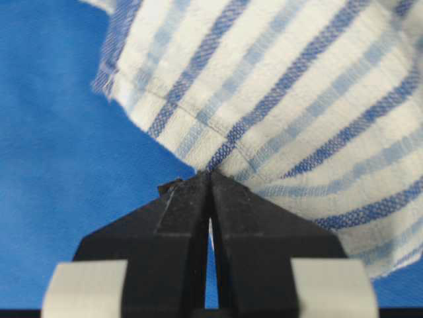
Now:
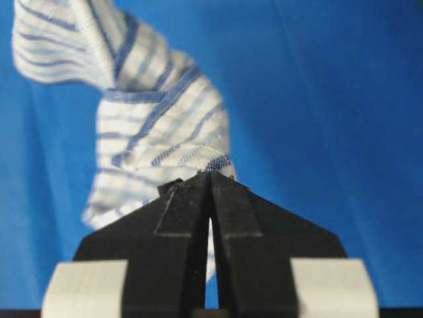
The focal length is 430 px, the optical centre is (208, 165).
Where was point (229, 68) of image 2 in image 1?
out of view
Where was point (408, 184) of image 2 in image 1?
out of view
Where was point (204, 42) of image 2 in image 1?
out of view
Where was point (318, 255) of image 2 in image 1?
on the gripper
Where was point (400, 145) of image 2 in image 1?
out of view
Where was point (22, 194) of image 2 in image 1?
out of view
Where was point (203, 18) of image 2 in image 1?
out of view
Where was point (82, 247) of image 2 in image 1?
on the gripper
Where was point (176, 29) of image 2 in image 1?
out of view
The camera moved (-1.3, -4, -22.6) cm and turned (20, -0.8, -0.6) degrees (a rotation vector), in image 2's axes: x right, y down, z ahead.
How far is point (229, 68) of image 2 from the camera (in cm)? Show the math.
In image 1: out of view, so can't triangulate
Depth by eye ≈ 44.2 cm
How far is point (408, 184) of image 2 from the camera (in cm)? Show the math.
In image 1: out of view, so can't triangulate
Depth by eye ≈ 40.5 cm
